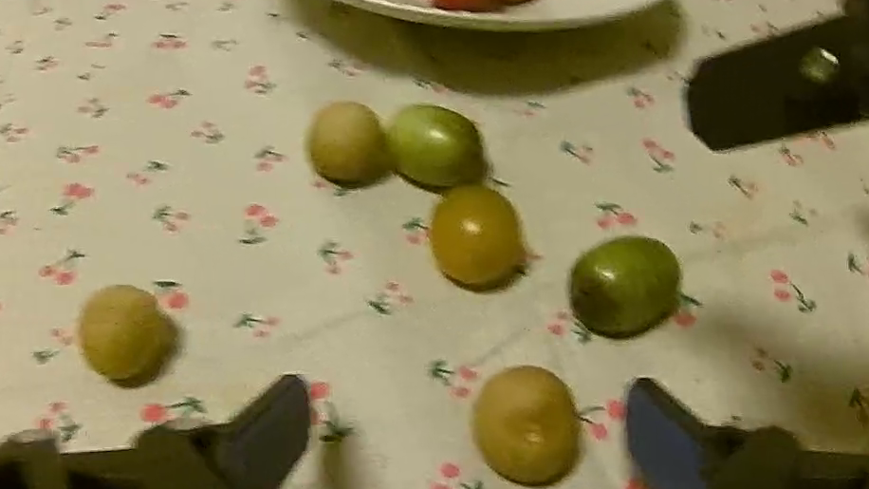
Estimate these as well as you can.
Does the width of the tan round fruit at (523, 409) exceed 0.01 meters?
yes
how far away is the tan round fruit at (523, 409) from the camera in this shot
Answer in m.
0.16 meters
